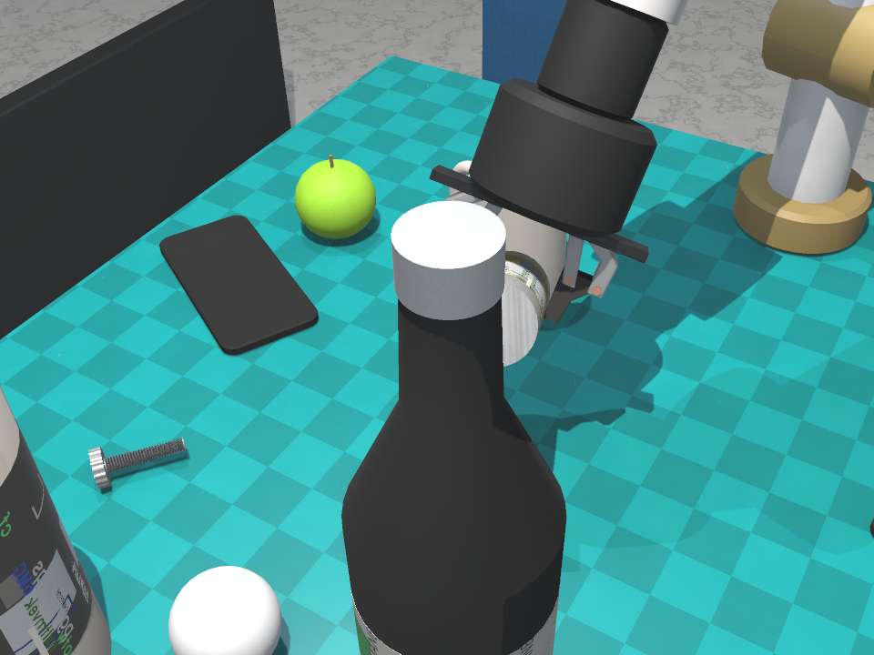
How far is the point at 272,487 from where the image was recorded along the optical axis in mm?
579

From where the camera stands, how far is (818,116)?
0.679 meters

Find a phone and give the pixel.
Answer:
[238,284]

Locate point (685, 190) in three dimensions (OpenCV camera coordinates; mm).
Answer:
(202, -112, 801)

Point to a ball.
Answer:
(225,615)

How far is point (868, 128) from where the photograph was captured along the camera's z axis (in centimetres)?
260.5

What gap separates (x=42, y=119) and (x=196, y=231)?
44.41 inches

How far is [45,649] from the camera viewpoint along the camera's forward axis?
43.9 centimetres

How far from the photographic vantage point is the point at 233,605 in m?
0.460

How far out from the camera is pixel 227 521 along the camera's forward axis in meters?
0.561

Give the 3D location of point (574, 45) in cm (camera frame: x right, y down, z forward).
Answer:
(6.5, -13.2, 46.0)

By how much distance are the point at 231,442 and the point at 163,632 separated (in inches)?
5.19

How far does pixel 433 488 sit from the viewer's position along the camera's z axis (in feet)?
0.957

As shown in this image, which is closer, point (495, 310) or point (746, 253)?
point (495, 310)

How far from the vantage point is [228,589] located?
18.29 inches

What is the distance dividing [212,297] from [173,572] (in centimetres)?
22.6

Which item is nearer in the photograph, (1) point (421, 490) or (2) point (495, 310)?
(2) point (495, 310)

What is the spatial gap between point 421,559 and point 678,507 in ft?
0.981

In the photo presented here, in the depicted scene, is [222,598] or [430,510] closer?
[430,510]
